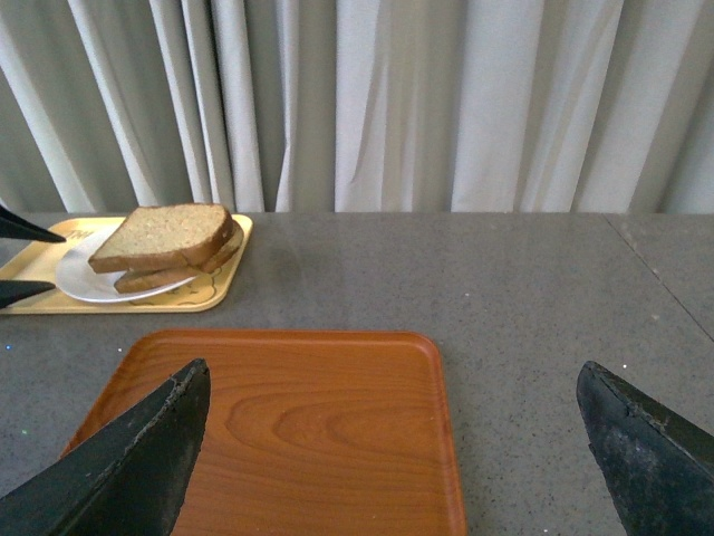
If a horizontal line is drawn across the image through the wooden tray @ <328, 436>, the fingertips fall above it.
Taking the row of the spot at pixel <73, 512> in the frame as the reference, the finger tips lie above it.
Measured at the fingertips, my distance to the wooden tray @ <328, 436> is 29 centimetres.
